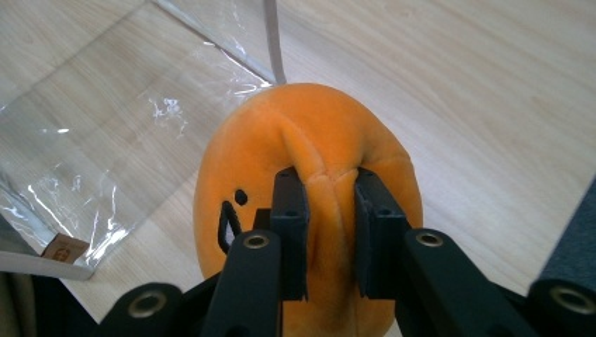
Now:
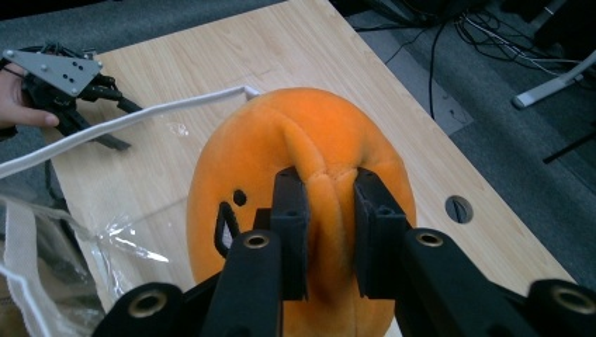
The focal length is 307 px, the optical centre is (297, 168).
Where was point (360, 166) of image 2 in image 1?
moved
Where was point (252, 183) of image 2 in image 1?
moved
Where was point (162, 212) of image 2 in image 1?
[47, 82]
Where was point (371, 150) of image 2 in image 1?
moved
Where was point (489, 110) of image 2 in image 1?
out of view
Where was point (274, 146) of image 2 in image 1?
moved
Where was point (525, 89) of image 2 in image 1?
out of view
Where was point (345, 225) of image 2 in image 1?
moved
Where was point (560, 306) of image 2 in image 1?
on the gripper
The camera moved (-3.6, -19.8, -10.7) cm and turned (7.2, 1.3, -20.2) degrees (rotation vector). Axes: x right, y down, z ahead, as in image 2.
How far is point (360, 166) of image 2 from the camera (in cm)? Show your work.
Match in image 1: it moved, so can't triangulate
Estimated depth: about 10.6 cm
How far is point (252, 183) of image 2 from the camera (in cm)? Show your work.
Match in image 1: it moved, so can't triangulate
Estimated depth: about 12.3 cm
